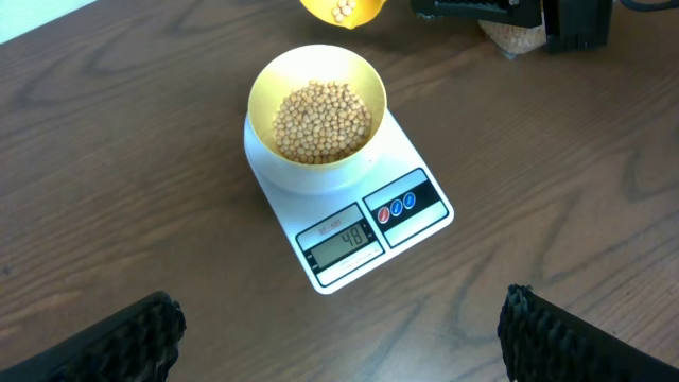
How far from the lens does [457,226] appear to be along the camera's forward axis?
342 mm

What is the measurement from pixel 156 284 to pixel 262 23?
1.072 feet

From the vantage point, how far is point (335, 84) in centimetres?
34.0

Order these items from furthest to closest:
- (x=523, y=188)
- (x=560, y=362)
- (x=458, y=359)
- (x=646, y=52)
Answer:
(x=646, y=52)
(x=523, y=188)
(x=458, y=359)
(x=560, y=362)

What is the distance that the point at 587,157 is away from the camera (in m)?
0.361

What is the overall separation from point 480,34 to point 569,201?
0.724ft

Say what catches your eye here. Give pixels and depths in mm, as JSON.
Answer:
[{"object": "bowl", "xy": [317, 62], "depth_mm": 326}, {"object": "scale", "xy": [361, 229], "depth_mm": 327}]

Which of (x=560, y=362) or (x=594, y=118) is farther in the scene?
(x=594, y=118)

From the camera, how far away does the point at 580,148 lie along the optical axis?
1.196ft

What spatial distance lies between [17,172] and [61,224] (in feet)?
0.288

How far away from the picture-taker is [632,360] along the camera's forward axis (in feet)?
0.199

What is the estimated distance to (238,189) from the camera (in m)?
0.362

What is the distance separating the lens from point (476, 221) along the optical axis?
0.343 meters

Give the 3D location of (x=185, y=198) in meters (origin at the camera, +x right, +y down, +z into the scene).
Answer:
(-0.165, 0.008, 0.361)

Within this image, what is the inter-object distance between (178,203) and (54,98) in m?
0.216

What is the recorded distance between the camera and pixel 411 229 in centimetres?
32.9

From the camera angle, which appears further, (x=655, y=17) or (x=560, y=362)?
(x=655, y=17)

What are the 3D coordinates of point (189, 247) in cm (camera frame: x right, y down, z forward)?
(-15.3, 5.7, 34.5)
